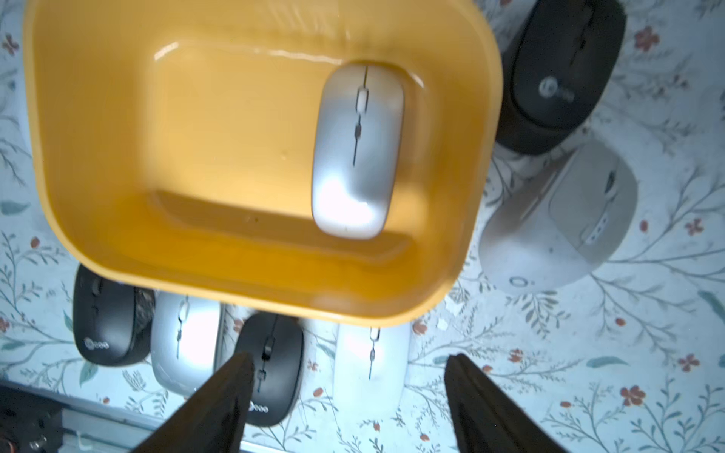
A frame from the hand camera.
<question>Cropping steadily from the left border, which object starts losing pixels first: the silver mouse near (361, 107) or the grey mouse near (187, 321)?</question>
<answer>The grey mouse</answer>
<question>Pulling the white mouse near (560, 227) to centre it in the picture: is the trailing edge its left or right side?</question>
<answer>Right</answer>
<question>Is a leftward sweep from the image centre the one that risks meeting the black mouse near (560, 57)?</question>
<answer>No</answer>
<question>Suppose an object were set at the exact midpoint of the silver mouse near (361, 107) and the black mouse near (560, 57). Would it show up left of the silver mouse near (361, 107) in the image?</question>
<answer>No</answer>
<question>Suppose a robot drags the white mouse near (560, 227) a little to the right. Relative to the image, is that away from the centre or toward the centre?</question>
<answer>Away from the centre</answer>
